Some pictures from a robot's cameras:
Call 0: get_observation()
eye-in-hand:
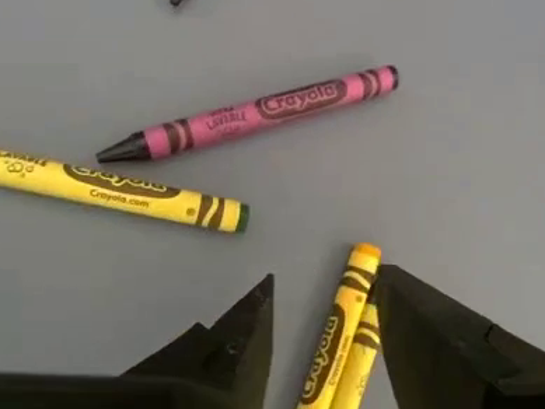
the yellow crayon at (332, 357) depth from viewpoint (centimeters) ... 13
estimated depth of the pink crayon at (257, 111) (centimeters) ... 13
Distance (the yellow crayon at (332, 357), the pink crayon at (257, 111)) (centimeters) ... 7
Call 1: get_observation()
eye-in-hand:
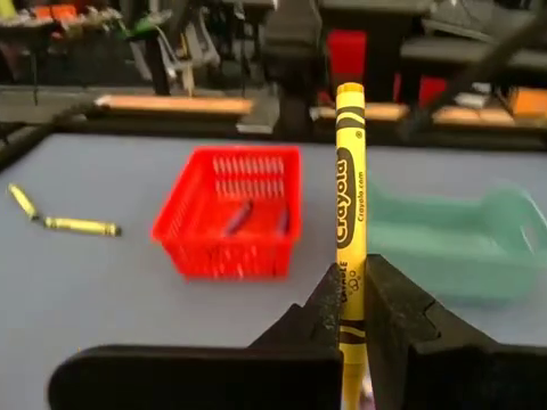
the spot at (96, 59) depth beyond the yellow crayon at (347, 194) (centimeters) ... 310
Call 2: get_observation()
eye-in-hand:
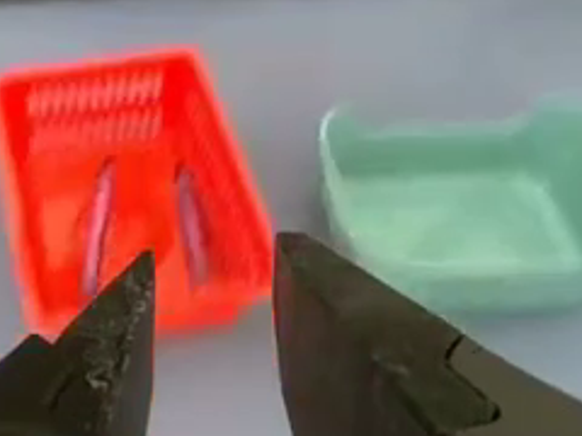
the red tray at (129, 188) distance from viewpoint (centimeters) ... 43
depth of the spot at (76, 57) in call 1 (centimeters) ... 320
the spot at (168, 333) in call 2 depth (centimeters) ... 38
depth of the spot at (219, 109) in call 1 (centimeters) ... 62
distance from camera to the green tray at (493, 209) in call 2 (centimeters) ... 47
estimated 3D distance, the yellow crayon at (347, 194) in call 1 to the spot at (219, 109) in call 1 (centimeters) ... 56
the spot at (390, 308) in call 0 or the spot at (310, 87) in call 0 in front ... spot at (390, 308) in call 0
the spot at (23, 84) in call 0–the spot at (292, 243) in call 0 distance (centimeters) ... 8
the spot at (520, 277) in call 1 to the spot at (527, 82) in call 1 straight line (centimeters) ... 60
